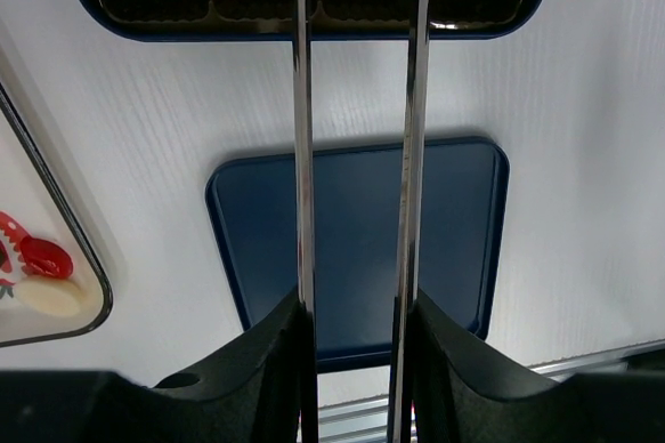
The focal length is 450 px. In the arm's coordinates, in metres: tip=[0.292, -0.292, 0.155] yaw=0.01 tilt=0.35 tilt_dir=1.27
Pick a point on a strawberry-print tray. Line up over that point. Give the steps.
Strawberry-print tray: pixel (54, 284)
Where the gripper would land: (331, 153)
Error right in the image ≈ -0.179 m
Error up in the image ≈ -0.076 m
Image right, in the arm's axes = (cos(yaw), sin(yaw)) = (cos(0.01), sin(0.01)) = (1.000, 0.010)
Image up, in the arm's axes = (-sin(yaw), cos(yaw)) = (-0.010, 1.000)
Move = error right · image right + error up · image up = -0.179 · (1.000, 0.010) + (-0.076) · (-0.010, 1.000) = (-0.178, -0.078) m
Target = tip + move = (0.292, -0.292) + (-0.178, -0.078) = (0.114, -0.370) m
Distance to move = √((-0.178)² + (-0.078)²) = 0.194 m
Lined up before moving (within 0.02 m)? 0.194 ≥ 0.02, so no
